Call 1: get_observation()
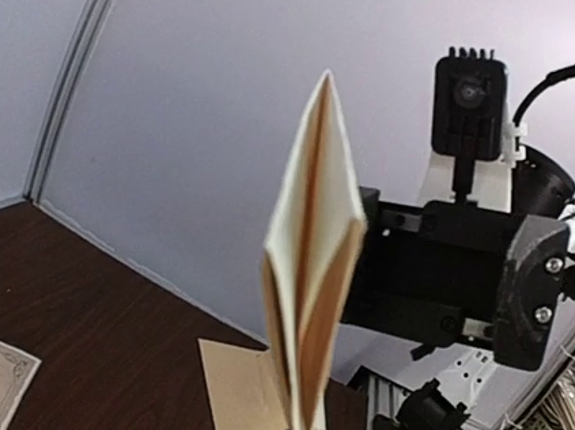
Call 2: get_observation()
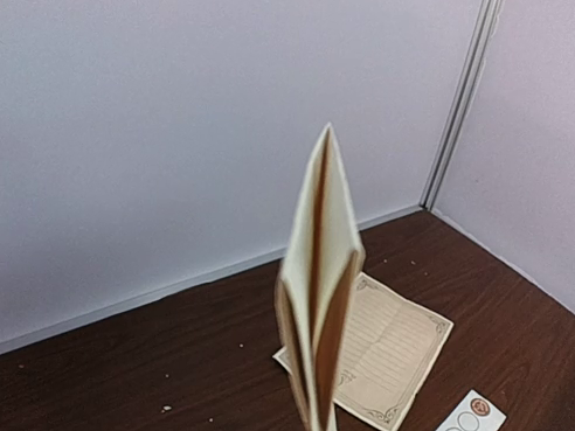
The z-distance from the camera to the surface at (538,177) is 74.0 centimetres.
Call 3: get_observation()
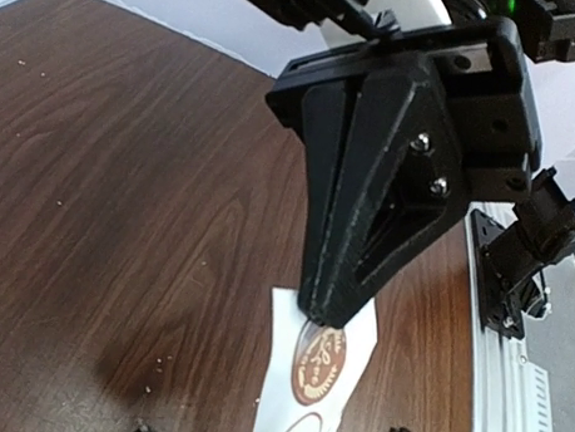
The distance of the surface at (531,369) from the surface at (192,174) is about 42.7 centimetres.
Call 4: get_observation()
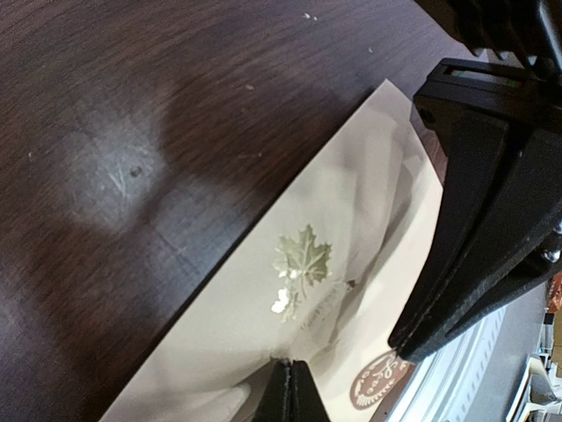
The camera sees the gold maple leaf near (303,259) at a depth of 10.4 centimetres.
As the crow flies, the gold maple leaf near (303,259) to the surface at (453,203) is 5.4 centimetres.
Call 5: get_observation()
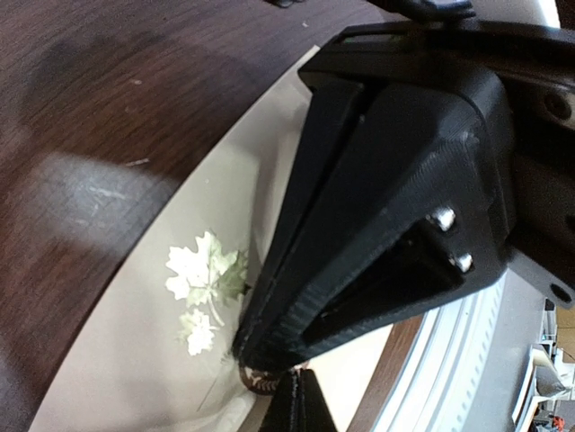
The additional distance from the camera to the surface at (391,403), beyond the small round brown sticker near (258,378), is 4.3 centimetres.
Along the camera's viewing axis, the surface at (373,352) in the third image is 33.9 centimetres out.
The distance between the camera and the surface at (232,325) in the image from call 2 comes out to 54.3 centimetres.
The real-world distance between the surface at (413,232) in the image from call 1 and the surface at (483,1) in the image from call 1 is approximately 56.2 centimetres.
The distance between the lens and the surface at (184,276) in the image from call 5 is 8.0 centimetres.
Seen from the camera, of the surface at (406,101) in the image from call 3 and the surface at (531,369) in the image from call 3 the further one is the surface at (531,369) in the image from call 3.
